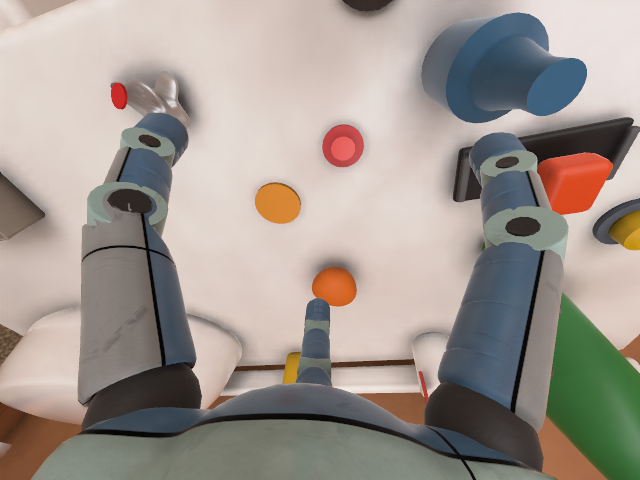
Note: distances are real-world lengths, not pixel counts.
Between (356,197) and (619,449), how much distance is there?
356 millimetres

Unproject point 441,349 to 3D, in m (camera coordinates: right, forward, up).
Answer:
(0.216, 0.432, -0.195)

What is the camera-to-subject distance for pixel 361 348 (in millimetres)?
522

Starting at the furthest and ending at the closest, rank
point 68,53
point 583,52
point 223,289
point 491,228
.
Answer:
point 223,289, point 68,53, point 583,52, point 491,228

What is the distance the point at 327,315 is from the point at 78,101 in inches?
12.40

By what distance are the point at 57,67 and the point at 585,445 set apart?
0.638m

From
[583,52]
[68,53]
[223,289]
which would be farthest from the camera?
[223,289]

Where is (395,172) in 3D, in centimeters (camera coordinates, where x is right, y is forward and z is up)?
(8.3, 26.6, 7.4)

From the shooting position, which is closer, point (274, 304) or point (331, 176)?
point (331, 176)

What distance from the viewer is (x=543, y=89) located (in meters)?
0.108

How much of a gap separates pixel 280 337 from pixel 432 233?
0.370 metres

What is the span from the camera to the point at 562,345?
290mm

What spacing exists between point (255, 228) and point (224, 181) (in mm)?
73

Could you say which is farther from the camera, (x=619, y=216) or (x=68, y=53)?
(x=619, y=216)

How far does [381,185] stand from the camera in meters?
0.277

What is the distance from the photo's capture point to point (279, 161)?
26.6cm

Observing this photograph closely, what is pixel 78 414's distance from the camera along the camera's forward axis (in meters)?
0.465

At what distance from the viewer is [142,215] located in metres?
0.065

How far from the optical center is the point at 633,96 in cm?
21.0

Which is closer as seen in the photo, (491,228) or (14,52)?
(491,228)

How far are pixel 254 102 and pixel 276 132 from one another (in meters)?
0.032

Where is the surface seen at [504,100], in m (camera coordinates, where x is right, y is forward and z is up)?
(0.097, 0.127, 0.073)

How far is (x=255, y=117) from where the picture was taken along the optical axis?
239 mm
